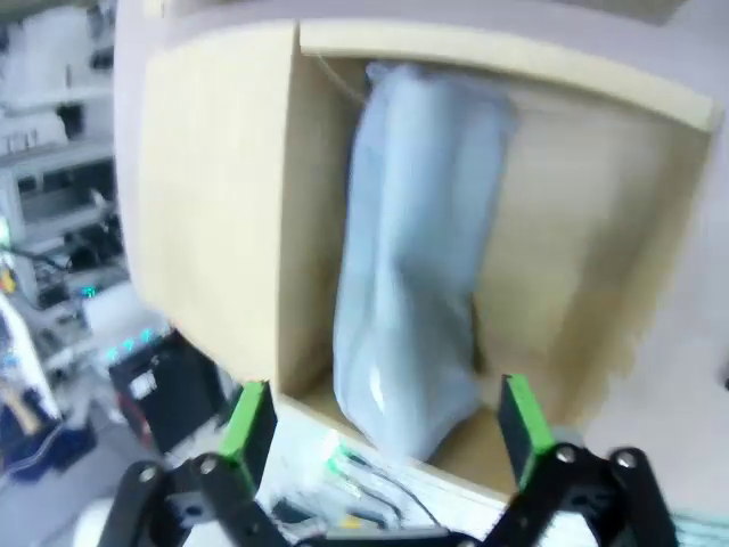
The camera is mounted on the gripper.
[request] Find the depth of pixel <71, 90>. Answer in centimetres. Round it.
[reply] The depth is 138 cm.
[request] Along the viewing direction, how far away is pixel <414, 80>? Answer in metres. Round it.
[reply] It's roughly 0.17 m from the lens.
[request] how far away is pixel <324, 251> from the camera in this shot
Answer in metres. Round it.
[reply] Looks like 0.26 m.
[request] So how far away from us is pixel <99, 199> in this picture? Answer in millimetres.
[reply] That's 1701 mm.
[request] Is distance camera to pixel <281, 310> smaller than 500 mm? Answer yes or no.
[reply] yes
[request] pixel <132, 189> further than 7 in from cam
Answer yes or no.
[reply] yes
